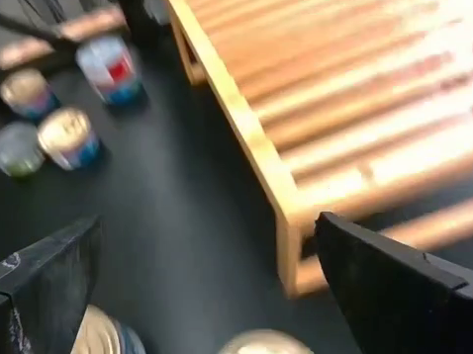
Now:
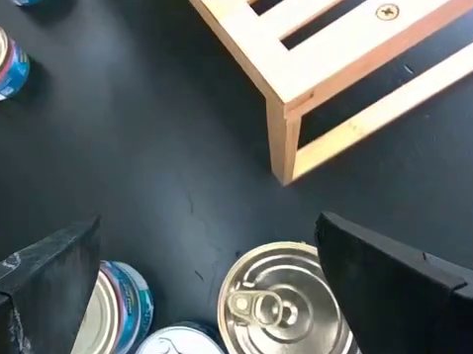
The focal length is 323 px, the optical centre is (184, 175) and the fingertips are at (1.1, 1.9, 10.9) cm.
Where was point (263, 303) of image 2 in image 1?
out of view
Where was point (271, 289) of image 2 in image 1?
out of view
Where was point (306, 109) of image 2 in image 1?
[304, 229]
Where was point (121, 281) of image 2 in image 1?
[125, 339]
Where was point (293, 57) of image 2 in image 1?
[300, 196]
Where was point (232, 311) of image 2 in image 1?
out of view
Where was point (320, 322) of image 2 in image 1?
out of view
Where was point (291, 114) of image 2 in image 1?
[293, 230]
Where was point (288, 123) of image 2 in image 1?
[291, 237]
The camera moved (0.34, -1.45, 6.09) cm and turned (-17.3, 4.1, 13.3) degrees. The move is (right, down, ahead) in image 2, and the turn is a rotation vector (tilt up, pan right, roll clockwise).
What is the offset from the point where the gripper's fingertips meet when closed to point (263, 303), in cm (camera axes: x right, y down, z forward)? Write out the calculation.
Match in image 1: out of view, so can't triangulate
Estimated depth ≈ 19.1 cm
Right of the camera = (x − centre x) × depth ÷ focal length = (263 − 184) × 19.1 ÷ 323 = 4.7 cm
Down from the camera = (y − centre y) × depth ÷ focal length = (303 − 175) × 19.1 ÷ 323 = 7.6 cm
From the fingertips = (right, down, depth) − fingertips = (4.7, 7.6, 19.1) − (1.1, 1.9, 10.9) = (3.6, 5.7, 8.2) cm
Between the fingers? no
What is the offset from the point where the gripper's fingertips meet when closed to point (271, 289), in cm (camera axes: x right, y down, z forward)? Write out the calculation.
Match in image 1: out of view, so can't triangulate
Estimated depth ≈ 19.2 cm
Right of the camera = (x − centre x) × depth ÷ focal length = (271 − 184) × 19.2 ÷ 323 = 5.2 cm
Down from the camera = (y − centre y) × depth ÷ focal length = (289 − 175) × 19.2 ÷ 323 = 6.8 cm
From the fingertips = (right, down, depth) − fingertips = (5.2, 6.8, 19.2) − (1.1, 1.9, 10.9) = (4.1, 4.9, 8.3) cm
Between the fingers? no
